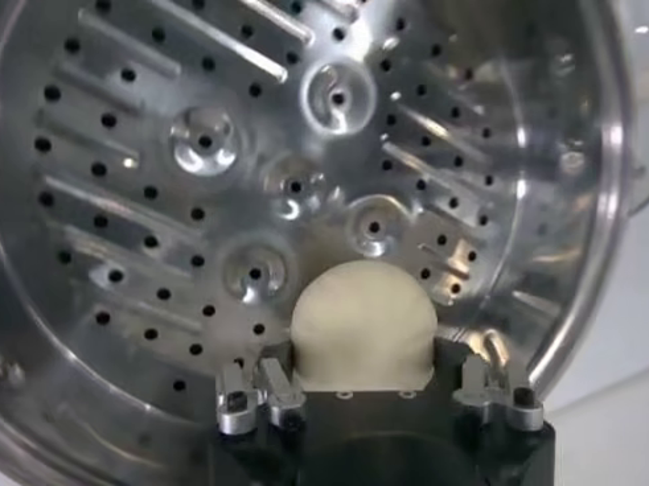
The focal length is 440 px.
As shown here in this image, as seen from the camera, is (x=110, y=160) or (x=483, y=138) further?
(x=483, y=138)

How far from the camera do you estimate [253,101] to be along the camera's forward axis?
224 mm

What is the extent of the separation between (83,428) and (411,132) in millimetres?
218

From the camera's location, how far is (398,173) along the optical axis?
24.7cm

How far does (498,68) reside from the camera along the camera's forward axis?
0.793 feet

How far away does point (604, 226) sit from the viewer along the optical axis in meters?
0.207

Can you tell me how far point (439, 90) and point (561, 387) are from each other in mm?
419

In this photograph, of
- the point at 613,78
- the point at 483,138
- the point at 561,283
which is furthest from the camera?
the point at 483,138

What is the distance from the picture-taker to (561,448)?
458mm

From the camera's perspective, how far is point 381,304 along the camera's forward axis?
0.723ft

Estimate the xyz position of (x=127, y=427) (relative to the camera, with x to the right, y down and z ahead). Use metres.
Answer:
(-0.096, 0.090, 0.214)

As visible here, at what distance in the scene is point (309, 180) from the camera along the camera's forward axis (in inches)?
9.34

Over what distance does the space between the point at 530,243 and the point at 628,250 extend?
1.072 feet

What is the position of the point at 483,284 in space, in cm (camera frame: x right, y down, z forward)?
(9.8, 2.6, 26.3)

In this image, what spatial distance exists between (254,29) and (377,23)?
0.212 feet

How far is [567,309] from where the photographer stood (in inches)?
8.52

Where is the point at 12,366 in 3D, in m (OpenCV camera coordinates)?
(-0.130, 0.052, 0.186)

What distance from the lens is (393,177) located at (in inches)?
9.70

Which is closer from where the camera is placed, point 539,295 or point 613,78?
point 613,78

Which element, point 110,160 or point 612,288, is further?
point 612,288

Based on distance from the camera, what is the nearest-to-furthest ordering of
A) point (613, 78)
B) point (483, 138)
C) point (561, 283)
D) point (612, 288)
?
1. point (613, 78)
2. point (561, 283)
3. point (483, 138)
4. point (612, 288)

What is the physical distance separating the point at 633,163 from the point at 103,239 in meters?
0.258

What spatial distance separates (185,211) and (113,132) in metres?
0.049
